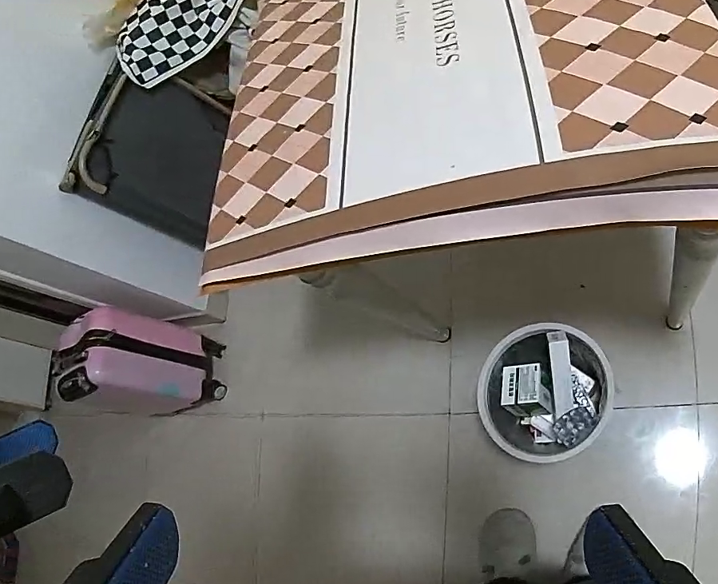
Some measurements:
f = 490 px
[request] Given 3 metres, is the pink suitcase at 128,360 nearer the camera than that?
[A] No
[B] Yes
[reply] B
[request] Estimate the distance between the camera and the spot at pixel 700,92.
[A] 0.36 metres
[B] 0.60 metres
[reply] A
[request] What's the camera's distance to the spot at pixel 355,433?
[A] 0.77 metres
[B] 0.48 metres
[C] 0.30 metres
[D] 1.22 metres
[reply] D
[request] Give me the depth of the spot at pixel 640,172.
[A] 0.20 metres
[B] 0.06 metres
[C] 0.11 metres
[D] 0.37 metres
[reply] D
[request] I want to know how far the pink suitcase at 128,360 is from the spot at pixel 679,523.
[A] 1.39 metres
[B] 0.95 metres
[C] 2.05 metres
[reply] A
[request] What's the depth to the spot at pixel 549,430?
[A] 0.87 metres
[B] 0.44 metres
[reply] A
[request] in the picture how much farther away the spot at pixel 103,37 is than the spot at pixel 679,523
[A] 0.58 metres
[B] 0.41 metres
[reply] B
